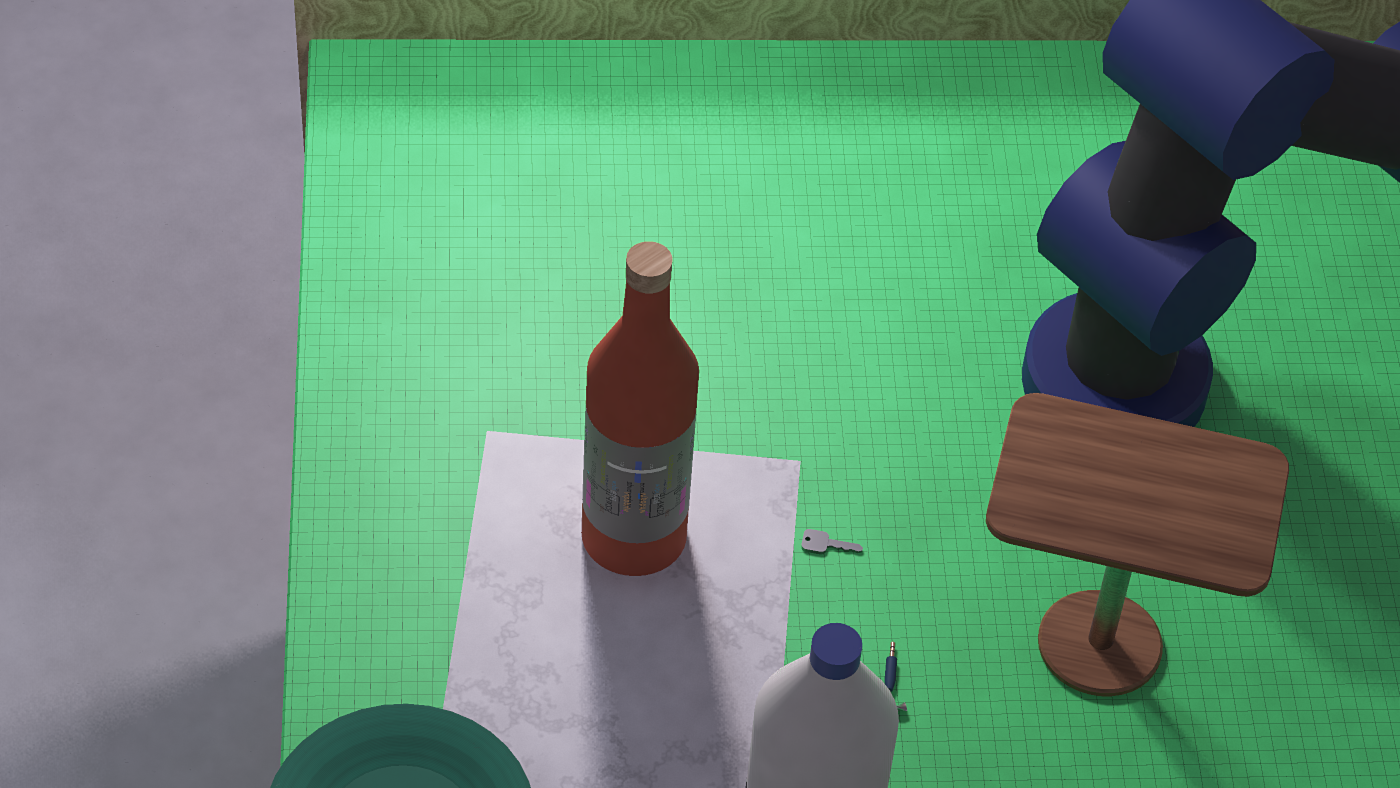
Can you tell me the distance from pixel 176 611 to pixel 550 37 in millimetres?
919

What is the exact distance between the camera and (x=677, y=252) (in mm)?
2522

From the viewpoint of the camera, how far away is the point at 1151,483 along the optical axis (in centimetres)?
217.2

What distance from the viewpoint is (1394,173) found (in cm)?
233.2

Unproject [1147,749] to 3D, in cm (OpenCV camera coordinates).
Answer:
(30.9, 24.5, 226.1)

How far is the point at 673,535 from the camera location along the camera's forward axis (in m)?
2.31

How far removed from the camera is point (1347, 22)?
2.68 meters

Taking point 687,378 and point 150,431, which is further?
point 150,431

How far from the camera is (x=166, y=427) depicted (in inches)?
135.78

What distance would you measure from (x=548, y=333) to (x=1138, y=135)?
0.49m

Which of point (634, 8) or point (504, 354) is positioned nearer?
point (504, 354)

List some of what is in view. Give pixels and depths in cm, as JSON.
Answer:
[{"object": "plug", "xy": [891, 668], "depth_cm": 228.3}]

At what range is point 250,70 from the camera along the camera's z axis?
148.67 inches

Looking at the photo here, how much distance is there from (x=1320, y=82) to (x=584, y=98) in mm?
656

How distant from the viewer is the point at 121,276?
11.728 feet

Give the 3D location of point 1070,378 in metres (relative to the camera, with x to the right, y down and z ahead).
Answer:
(0.273, -0.011, 2.418)

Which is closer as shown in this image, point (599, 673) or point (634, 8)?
point (599, 673)

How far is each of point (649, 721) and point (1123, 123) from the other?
0.69 m
